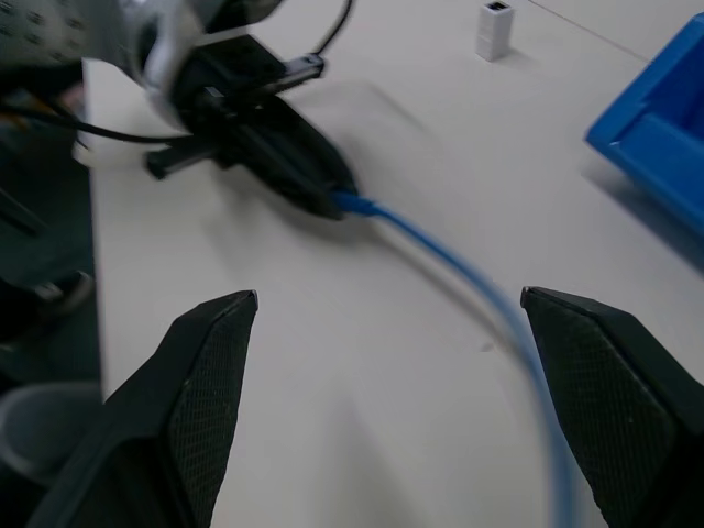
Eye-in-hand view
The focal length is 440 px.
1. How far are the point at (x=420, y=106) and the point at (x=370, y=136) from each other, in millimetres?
50 mm
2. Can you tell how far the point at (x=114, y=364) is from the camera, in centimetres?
20.9 cm
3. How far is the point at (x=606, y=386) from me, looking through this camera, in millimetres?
70 mm
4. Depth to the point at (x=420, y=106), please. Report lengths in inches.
12.2 in
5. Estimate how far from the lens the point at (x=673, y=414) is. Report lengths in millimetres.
58 mm
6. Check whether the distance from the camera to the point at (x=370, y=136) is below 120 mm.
No
